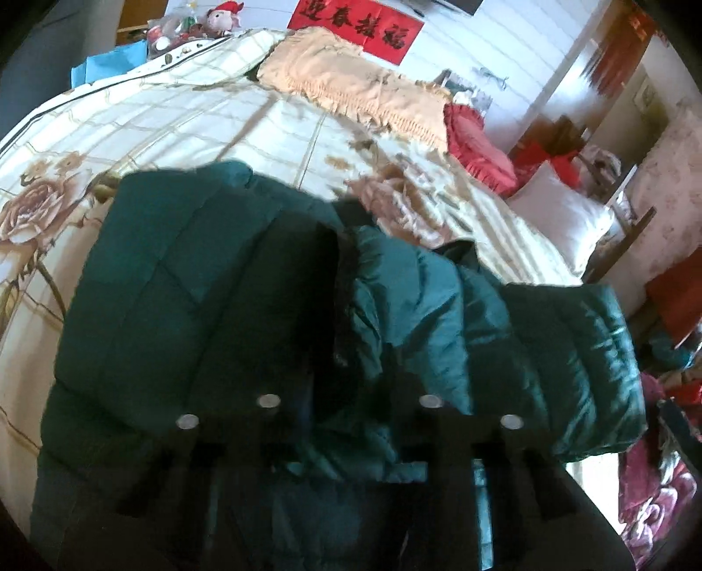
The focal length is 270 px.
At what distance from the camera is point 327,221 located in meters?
0.23

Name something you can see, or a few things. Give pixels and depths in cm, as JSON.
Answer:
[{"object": "green jacket", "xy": [211, 281], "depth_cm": 12.7}]

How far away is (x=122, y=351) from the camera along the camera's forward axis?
0.10 m

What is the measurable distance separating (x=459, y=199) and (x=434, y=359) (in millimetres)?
427

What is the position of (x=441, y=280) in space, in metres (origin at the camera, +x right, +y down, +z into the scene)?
(0.058, -0.005, 0.160)

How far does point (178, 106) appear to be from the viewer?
1.074 ft

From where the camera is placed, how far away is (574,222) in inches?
25.31

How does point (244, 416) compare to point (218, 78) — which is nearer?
point (244, 416)

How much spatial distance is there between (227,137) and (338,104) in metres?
0.53

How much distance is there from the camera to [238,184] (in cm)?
19.8

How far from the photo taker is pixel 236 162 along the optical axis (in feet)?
0.67

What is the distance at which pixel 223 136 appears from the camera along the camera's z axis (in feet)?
1.01

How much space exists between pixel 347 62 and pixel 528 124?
877 mm

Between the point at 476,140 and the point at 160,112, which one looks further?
the point at 476,140

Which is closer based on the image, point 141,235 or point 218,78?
point 141,235

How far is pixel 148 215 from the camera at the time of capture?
0.13m

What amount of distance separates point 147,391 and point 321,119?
0.53 m

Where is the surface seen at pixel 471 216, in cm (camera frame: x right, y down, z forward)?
(22.9, -13.1, 44.9)
